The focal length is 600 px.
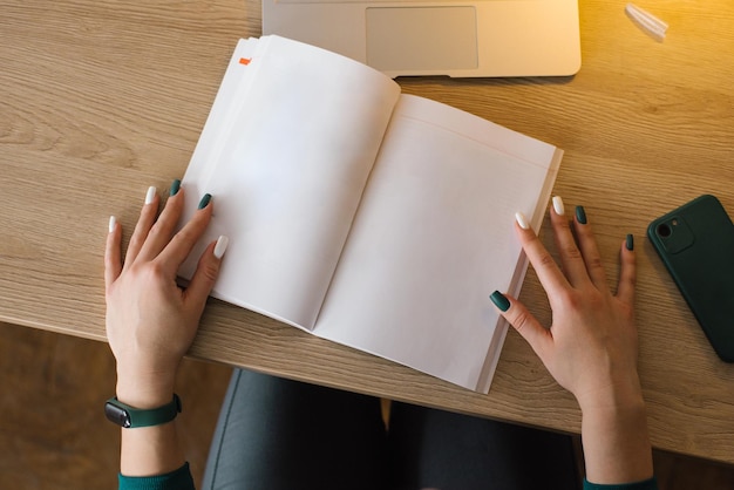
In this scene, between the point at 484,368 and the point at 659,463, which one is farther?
the point at 659,463

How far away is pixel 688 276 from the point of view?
67 centimetres

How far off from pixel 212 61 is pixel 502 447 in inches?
24.9

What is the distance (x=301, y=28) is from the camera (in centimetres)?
71

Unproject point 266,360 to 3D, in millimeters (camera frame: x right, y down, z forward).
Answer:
(-107, 124, 643)

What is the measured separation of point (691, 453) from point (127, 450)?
0.61m

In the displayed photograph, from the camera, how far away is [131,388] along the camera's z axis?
65 centimetres

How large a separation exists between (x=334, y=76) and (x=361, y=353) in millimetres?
299

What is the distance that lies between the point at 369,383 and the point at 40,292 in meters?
0.37

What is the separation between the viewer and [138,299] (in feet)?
2.04

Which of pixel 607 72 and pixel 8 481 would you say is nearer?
pixel 607 72

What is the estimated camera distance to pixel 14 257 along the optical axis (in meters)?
0.66

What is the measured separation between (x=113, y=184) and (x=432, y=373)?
414 mm

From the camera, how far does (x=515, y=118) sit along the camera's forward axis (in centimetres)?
72

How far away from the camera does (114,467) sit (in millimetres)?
1133

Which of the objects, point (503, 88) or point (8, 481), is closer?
point (503, 88)

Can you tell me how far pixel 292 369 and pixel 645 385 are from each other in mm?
382

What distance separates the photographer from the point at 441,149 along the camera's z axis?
0.67m

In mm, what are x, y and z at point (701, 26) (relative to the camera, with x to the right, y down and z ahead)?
(413, -270, 740)

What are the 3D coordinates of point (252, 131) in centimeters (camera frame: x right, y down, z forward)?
(-12, -12, 65)

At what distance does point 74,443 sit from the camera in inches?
44.9
